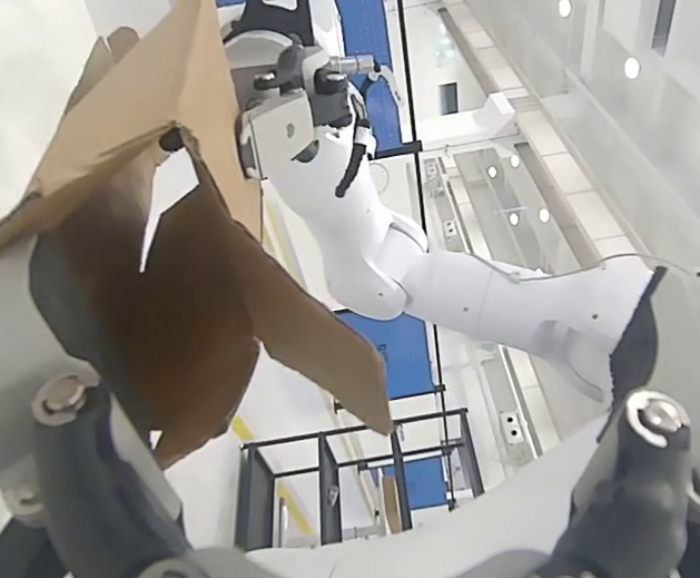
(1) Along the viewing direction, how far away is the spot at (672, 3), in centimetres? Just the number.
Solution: 466.8
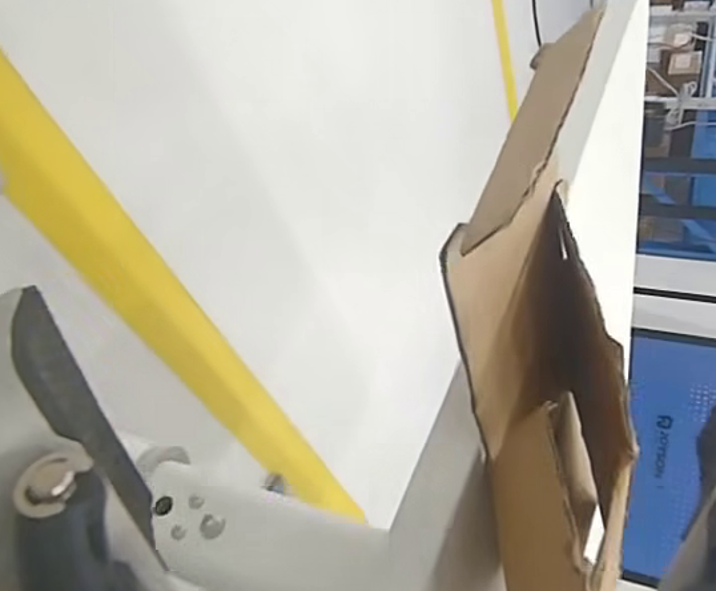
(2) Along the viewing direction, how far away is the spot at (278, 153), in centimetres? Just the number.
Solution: 106.3
